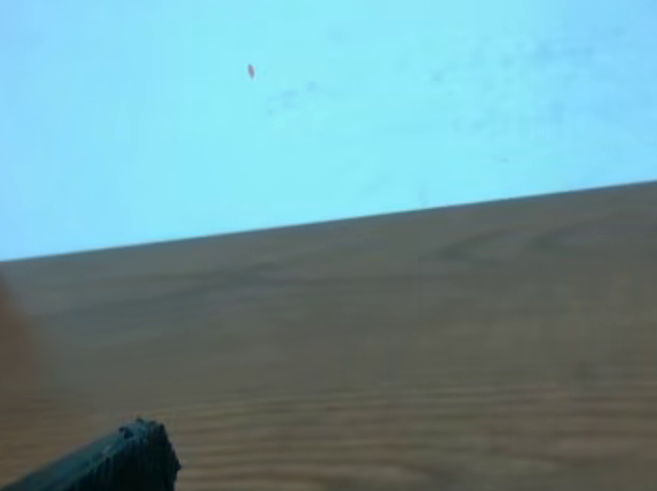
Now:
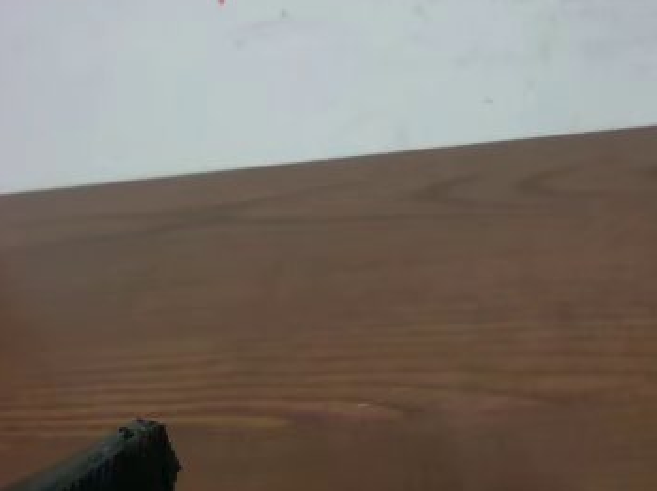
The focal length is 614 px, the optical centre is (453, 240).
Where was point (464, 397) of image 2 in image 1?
[489, 460]
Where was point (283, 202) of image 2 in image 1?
[309, 261]
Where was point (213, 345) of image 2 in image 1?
[248, 408]
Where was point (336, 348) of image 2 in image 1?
[365, 411]
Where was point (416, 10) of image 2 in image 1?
[434, 78]
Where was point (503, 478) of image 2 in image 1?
out of view
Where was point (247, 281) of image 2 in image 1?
[278, 342]
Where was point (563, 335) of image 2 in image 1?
[583, 396]
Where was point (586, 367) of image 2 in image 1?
[605, 429]
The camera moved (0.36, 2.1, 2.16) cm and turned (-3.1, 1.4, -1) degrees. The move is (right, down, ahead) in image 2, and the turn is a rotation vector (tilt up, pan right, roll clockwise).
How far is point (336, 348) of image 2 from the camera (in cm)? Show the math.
Same point in image 1: (365, 411)
Lens distortion: small
With the camera's turn undone = (365, 411) rotated by (3.1, -1.4, 1) degrees = (348, 375)
Parallax in y = 375 - 348 = 27 px
Pixels from centre = 375 - 240 = 135 px
Depth = (focal length * move down - pixels from centre * move ahead) / parallax = (614 * 2.1 - 135 * 2.16) / 27 = (1289.4 - 291.6) / 27 = 997.8 / 27 = 37.0 cm
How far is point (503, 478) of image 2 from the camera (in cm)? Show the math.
Same point in image 1: out of view, so can't triangulate
Depth by eye ~ 28.2 cm
